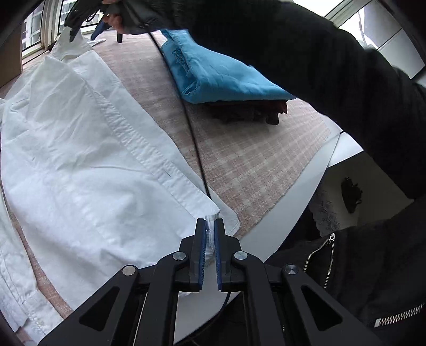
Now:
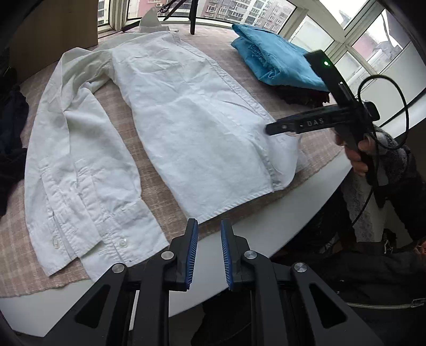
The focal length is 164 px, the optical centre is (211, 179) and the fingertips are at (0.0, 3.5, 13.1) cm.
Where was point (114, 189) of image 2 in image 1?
[20, 276]
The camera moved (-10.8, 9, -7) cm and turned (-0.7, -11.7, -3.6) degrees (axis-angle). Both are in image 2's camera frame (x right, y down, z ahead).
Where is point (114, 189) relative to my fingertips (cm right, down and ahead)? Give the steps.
Same point in image 1: (20, 276)
Lens distortion: too large to triangulate
Depth by eye: about 17.2 cm
Right of the camera: about -11.7 cm
Down from the camera: about 1.2 cm
Offset = (right, down, depth) - fingertips = (-11.7, 1.2, 17.2) - (0.0, 3.5, 13.1) = (-11.7, -2.3, 4.1) cm
Would the fingertips close on that exact spot? no
